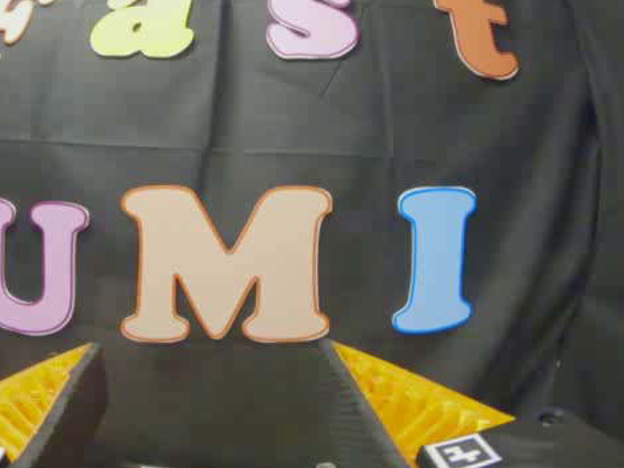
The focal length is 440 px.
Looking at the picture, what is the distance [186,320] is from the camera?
27.64 inches

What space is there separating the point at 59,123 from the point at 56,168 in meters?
0.108

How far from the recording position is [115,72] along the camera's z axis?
0.736 m

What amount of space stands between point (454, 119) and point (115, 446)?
963mm

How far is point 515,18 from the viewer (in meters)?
0.884

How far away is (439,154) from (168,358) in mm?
644

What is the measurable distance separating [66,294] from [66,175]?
250 millimetres

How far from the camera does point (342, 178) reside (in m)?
0.760

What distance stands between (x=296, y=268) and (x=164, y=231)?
9.16 inches

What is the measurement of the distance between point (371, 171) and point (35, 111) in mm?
669

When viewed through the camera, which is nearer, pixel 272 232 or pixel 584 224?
pixel 272 232

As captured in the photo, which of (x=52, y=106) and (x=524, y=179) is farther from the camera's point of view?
(x=524, y=179)

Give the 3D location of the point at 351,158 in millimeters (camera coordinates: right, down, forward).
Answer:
(72, -152, 767)

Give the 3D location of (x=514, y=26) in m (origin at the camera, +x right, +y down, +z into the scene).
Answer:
(0.529, -0.544, 0.877)

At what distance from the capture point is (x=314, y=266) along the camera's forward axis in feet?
2.419

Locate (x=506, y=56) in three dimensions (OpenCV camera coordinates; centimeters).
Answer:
(46.7, -43.3, 85.4)

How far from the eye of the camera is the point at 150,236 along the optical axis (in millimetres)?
697

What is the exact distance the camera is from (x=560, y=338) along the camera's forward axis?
0.843 m

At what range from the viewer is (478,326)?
0.789 meters

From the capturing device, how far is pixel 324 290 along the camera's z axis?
743 millimetres
